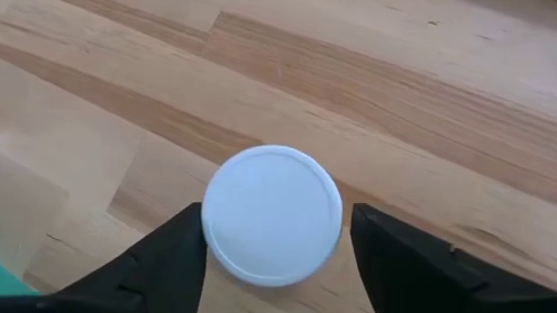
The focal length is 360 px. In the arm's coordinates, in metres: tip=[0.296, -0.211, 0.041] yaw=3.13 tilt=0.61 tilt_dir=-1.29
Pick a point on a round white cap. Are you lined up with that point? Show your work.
Round white cap: at (220, 246)
Spot straight below the gripper: (285, 215)
Error right in the image ≈ -0.015 m
Error up in the image ≈ -0.009 m
Image right, in the arm's axes = (cos(yaw), sin(yaw)) = (cos(3.13), sin(3.13)) = (-1.000, 0.012)
Image up, in the arm's axes = (-sin(yaw), cos(yaw)) = (-0.012, -1.000)
Move = error right · image right + error up · image up = -0.015 · (-1.000, 0.012) + (-0.009) · (-0.012, -1.000) = (0.015, 0.009) m
Target = tip + move = (0.296, -0.211) + (0.015, 0.009) = (0.311, -0.202) m
Distance to move = √(0.015² + 0.009²) = 0.017 m
Lined up (within 0.02 m)? 0.017 < 0.02, so yes
